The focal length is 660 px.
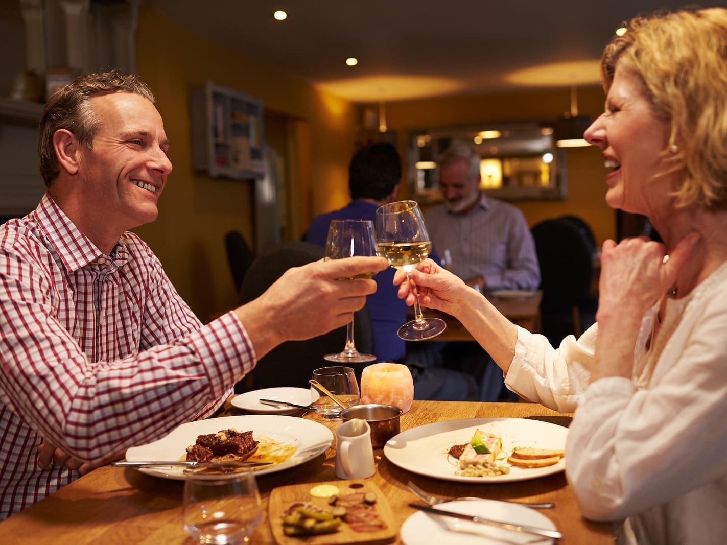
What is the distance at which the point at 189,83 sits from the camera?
5440 millimetres

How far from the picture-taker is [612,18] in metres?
5.80

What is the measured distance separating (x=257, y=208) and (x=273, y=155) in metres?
1.19

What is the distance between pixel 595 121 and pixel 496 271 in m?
3.38

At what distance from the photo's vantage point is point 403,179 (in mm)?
9606

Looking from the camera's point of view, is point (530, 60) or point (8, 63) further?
point (530, 60)

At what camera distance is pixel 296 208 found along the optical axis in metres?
7.97

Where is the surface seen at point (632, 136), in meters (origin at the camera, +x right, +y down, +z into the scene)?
(0.43, -0.22, 1.05)

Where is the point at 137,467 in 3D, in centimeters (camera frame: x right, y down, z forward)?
(-38, 33, 110)

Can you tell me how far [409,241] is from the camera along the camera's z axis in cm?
130

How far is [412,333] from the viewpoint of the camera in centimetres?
146

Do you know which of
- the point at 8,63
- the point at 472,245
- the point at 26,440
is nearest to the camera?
the point at 26,440

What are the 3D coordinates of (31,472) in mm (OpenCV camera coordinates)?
(-670, 404, 1326)

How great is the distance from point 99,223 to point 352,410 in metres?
0.71

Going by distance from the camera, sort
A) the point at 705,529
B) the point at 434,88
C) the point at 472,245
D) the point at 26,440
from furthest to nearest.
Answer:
the point at 434,88, the point at 472,245, the point at 26,440, the point at 705,529

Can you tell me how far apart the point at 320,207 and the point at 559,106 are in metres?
3.57

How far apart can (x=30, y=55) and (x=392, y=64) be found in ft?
13.2

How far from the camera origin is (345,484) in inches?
41.9

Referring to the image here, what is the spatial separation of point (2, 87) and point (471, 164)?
2937mm

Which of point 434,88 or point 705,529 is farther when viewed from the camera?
point 434,88

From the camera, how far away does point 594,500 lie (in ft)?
2.97

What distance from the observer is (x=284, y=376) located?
2.23m

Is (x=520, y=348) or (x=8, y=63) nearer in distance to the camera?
(x=520, y=348)
